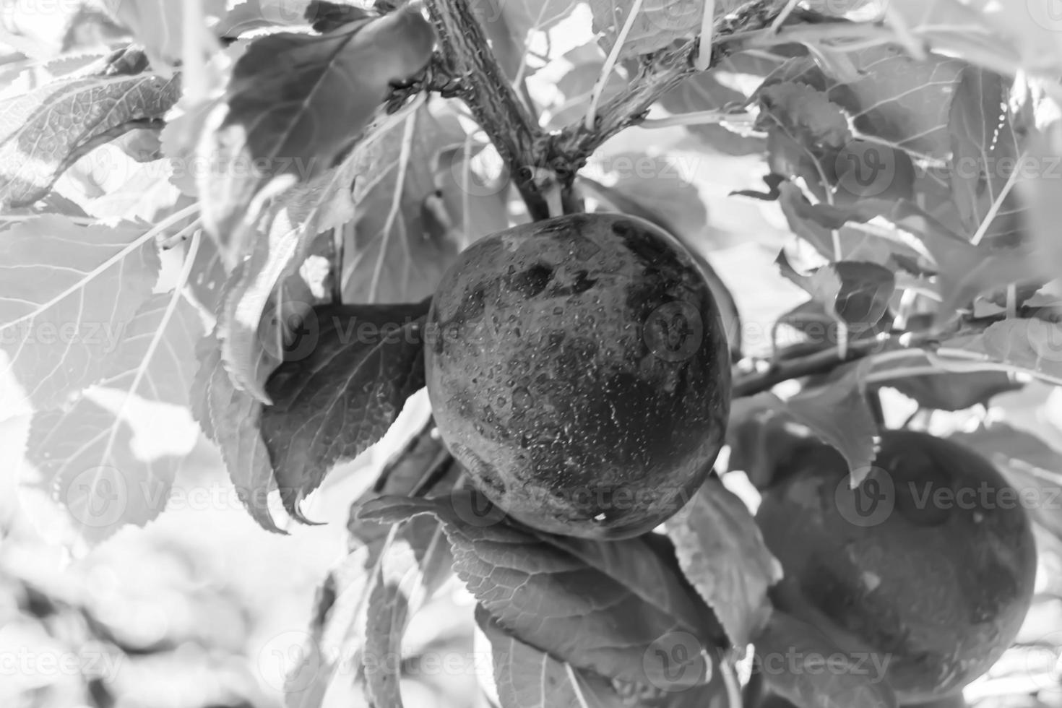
the leaf seen at [573, 592] z-depth	22 cm
the plum seen at [581, 373] depth	19 cm
front-most of point [1008, 98], point [648, 147]	Point [1008, 98]
camera range to point [419, 552]	24 cm
depth reading for point [920, 164]	24 cm
